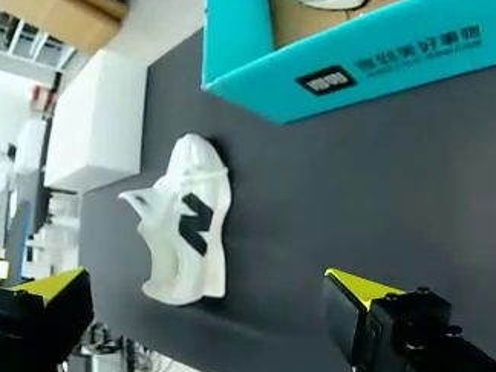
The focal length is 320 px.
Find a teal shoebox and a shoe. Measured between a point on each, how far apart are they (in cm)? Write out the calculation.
Teal shoebox: pixel (357, 51), depth ≈ 27.8 cm
Shoe: pixel (184, 208), depth ≈ 49.6 cm
Difference in the image plane ≈ 25.6 cm
Depth difference = 49.6 - 27.8 = 21.8 cm
Straight-line distance = sqrt(difference in the image plane^2 + depth difference^2) = sqrt(25.6^2 + 21.8^2) = 33.6 cm
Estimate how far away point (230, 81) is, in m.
0.357
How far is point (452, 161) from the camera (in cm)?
28.3
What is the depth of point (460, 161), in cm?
27.6
